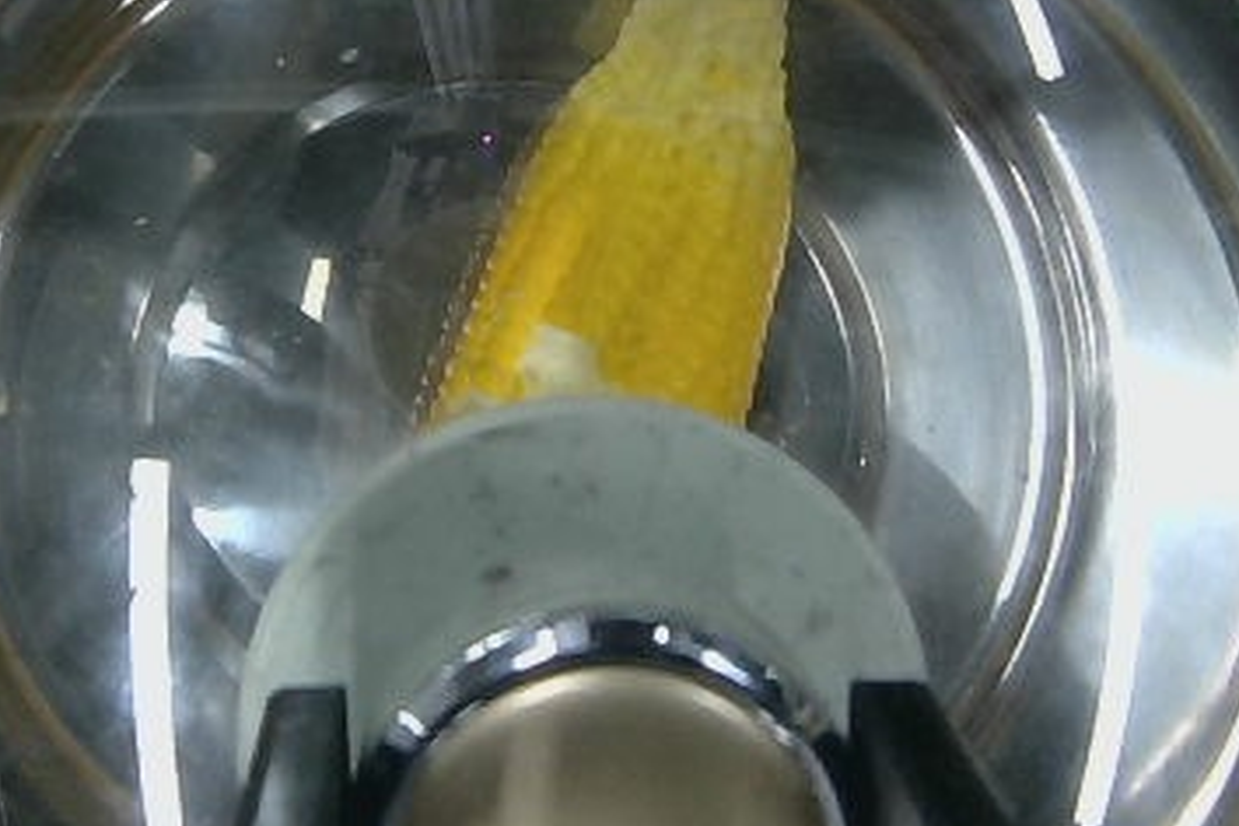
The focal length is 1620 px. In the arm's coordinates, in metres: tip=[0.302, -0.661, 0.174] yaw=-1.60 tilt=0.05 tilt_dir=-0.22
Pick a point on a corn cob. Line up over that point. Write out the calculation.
Corn cob: pixel (628, 274)
Going straight down, the gripper lands at: (600, 782)
Gap right in the image ≈ 0.011 m
Gap up in the image ≈ 0.041 m
Image right, in the arm's axes = (cos(yaw), sin(yaw)) = (cos(-1.60), sin(-1.60)) = (-0.029, -1.000)
Image up, in the arm's axes = (-sin(yaw), cos(yaw)) = (1.000, -0.029)
Move = gap right × image right + gap up × image up = 0.011 × (-0.029, -1.000) + 0.041 × (1.000, -0.029) = (0.041, -0.012) m
New position = tip + move = (0.302, -0.661) + (0.041, -0.012) = (0.343, -0.673) m
Distance to move = √(0.041² + (-0.012)²) = 0.043 m
Already lined up (within 0.02 m)? 0.043 ≥ 0.02, so no
